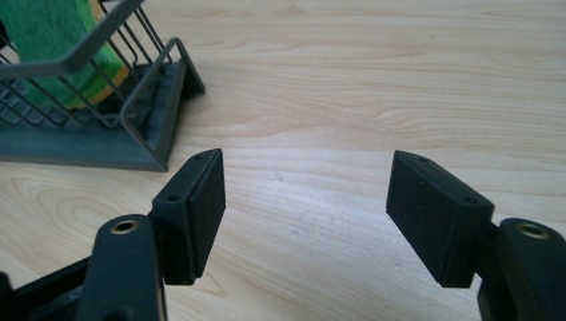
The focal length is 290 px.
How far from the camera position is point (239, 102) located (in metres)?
0.260

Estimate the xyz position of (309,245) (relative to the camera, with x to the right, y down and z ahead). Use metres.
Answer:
(0.016, 0.050, 0.172)

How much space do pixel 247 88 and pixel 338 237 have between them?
163mm

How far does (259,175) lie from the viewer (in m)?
0.208

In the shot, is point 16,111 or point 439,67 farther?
point 16,111

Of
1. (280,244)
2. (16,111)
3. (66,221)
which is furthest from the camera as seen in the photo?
(16,111)

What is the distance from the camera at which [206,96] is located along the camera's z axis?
277mm

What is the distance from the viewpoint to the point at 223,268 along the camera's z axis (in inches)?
6.92

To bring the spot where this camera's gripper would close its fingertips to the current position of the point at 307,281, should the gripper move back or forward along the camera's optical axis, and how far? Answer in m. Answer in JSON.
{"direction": "forward", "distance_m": 0.048}

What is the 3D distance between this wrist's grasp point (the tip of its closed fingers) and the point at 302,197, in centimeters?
8.1

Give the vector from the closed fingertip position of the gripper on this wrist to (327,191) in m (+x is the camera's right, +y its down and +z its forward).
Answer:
(0.021, 0.014, 0.077)

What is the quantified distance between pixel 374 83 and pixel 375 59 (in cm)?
3.1

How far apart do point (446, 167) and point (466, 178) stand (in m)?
0.013

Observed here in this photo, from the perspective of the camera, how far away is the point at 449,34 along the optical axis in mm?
250

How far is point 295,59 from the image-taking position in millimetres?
280

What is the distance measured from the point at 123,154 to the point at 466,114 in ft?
0.843

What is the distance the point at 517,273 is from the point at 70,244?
25.7cm

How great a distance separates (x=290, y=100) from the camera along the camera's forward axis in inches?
9.72

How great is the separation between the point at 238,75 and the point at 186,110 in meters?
0.061

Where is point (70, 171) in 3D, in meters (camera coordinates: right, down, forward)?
(-0.190, 0.010, 0.258)

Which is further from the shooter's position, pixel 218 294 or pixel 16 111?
pixel 16 111

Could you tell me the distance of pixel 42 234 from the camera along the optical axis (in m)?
0.222

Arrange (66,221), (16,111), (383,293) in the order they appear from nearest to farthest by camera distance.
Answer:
(383,293) → (66,221) → (16,111)

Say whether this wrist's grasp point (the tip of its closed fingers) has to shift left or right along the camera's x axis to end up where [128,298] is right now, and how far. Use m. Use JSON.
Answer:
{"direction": "left", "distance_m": 0.034}

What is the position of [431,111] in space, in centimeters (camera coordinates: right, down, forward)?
(10.7, -3.5, 20.7)

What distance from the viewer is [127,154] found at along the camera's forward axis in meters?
0.229
